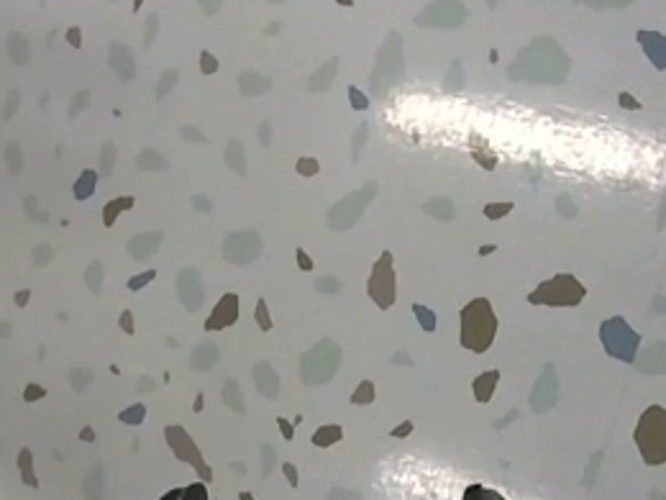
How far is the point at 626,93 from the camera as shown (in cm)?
32.9

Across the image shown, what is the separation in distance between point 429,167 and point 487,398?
0.276ft

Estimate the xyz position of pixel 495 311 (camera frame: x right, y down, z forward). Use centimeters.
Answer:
(5.6, 2.1, 34.7)

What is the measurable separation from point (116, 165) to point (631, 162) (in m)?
0.22

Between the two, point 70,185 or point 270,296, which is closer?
point 270,296

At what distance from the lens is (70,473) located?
0.45m

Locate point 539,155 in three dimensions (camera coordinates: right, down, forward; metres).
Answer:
(0.069, -0.031, 0.343)

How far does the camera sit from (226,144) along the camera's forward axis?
41.3 cm

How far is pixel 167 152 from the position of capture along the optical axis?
0.43 m

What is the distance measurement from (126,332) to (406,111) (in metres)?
0.16

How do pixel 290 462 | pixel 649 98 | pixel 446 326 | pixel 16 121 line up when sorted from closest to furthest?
pixel 649 98 < pixel 446 326 < pixel 290 462 < pixel 16 121

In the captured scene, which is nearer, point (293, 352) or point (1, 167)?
point (293, 352)

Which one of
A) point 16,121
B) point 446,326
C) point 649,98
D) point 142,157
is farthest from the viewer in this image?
point 16,121

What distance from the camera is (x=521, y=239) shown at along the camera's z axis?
0.34 metres

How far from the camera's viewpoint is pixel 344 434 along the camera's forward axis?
374 millimetres

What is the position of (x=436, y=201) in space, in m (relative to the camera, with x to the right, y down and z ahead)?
(0.037, -0.017, 0.362)

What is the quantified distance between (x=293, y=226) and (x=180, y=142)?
67mm

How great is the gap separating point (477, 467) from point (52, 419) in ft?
0.69

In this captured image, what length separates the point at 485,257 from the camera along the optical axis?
350 millimetres

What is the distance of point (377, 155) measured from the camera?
0.38 metres

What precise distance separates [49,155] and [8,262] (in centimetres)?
5.5

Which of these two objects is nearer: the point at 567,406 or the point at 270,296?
the point at 567,406

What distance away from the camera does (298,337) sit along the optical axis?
0.39m
